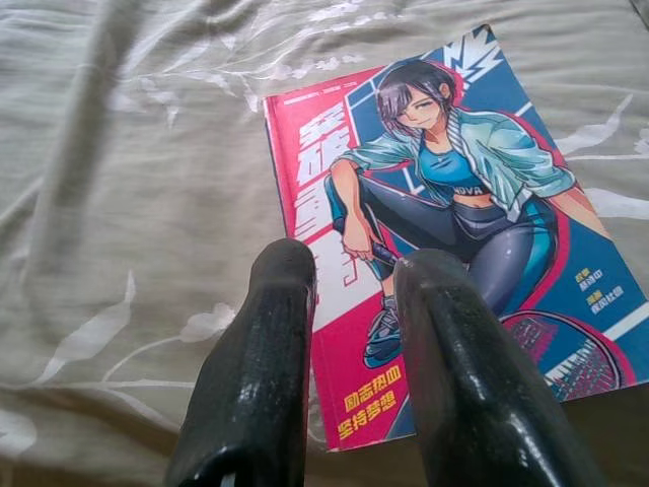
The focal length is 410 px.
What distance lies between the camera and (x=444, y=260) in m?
0.088

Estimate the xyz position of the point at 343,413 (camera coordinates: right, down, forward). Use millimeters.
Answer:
(7, 72, 173)

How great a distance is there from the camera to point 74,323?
0.219m

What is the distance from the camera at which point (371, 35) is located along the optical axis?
0.933ft

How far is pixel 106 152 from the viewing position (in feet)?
0.878

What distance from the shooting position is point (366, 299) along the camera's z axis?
187mm

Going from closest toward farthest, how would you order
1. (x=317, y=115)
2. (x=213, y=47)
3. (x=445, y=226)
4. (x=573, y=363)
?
(x=573, y=363) < (x=445, y=226) < (x=317, y=115) < (x=213, y=47)

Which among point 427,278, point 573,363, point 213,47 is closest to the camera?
point 427,278

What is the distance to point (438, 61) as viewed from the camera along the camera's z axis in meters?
0.240

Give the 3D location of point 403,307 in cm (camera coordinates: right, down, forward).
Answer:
(1.8, 1.5, 9.7)

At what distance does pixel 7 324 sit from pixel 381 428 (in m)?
0.211

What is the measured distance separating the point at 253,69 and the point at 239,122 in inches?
1.90

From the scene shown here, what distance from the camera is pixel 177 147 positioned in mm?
263

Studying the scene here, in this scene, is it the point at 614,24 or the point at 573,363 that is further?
the point at 614,24

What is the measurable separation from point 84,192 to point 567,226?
27.1 centimetres

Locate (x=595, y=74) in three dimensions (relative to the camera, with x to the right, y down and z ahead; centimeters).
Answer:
(15.6, -9.9, 23.6)

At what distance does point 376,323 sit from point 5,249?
229 mm

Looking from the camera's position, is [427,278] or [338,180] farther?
[338,180]

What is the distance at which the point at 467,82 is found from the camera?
0.749 ft

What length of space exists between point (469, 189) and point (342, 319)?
0.089 meters

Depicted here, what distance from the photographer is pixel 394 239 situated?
7.73 inches

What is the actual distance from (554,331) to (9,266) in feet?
0.958

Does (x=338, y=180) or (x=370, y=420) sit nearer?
(x=370, y=420)
